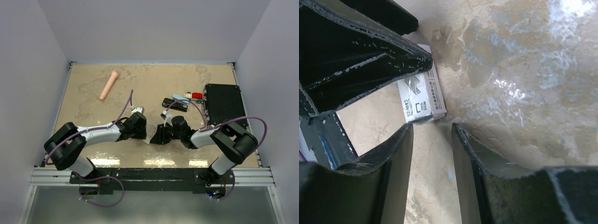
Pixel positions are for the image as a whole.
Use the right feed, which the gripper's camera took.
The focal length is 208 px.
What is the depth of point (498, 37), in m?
0.126
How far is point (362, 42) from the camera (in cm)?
11.0
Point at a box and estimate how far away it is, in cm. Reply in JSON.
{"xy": [421, 100], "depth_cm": 15.1}
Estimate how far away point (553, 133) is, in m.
0.109
